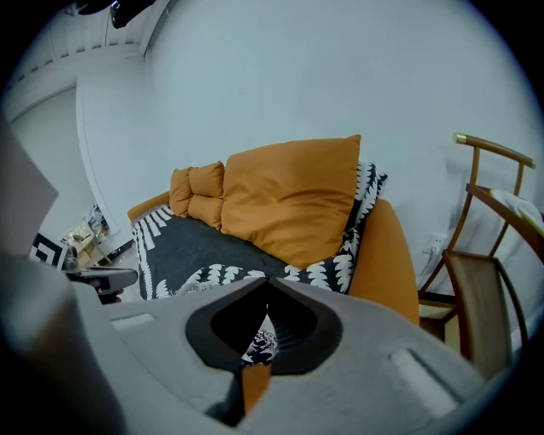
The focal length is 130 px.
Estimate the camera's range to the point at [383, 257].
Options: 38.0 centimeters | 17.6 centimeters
17.6 centimeters
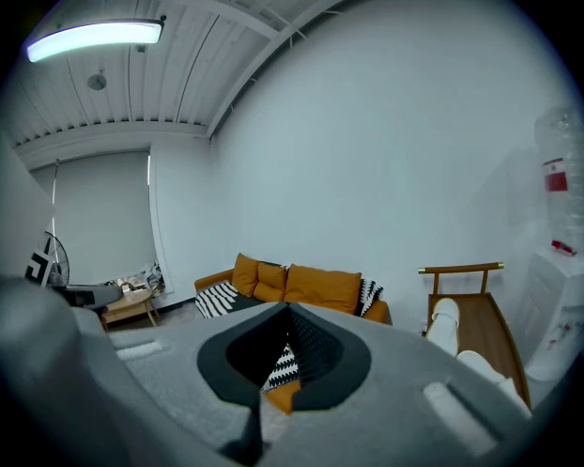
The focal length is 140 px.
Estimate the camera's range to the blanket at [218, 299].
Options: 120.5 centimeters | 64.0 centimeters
120.5 centimeters
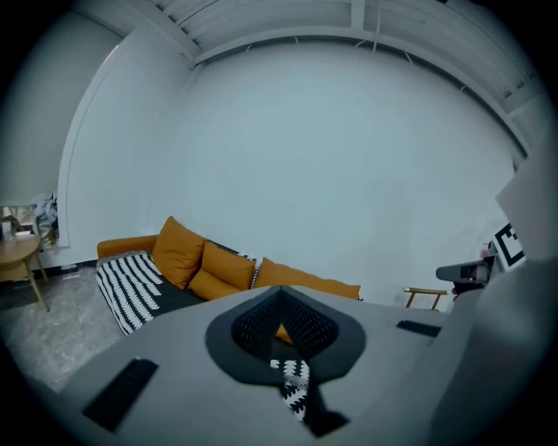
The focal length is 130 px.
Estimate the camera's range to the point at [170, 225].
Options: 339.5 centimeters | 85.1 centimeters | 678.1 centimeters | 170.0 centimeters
85.1 centimeters
